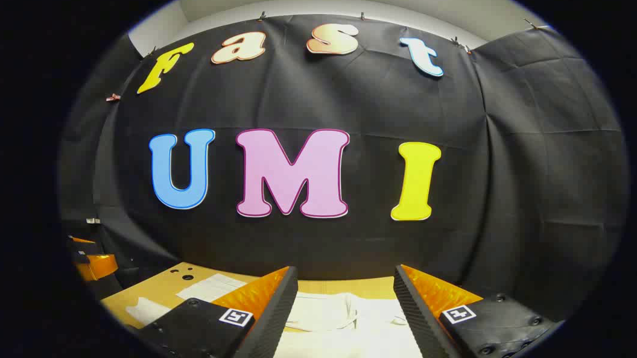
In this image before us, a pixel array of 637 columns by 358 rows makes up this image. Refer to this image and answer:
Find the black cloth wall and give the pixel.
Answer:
(528, 173)

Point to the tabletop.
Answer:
[160,291]

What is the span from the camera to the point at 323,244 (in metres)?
0.601

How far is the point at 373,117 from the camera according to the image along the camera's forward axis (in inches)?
22.86

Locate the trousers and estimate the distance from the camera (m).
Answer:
(341, 324), 0.349 m

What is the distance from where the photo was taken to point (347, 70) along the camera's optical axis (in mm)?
569

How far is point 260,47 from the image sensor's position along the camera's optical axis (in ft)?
1.830

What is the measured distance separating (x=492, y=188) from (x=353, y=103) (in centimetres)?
72.9

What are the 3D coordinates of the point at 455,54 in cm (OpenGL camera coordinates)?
(66.1, 74.5, -59.5)

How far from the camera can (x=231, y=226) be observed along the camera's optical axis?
0.594 meters

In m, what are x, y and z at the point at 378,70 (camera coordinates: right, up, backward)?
(0.203, 0.451, -0.576)

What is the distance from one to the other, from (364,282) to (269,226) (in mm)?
420

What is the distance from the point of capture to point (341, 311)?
0.416 meters

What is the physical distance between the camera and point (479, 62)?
0.588 m

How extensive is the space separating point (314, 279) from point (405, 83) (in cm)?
89.8

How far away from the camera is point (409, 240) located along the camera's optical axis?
1.991ft

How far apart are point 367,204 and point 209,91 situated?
2.398 ft
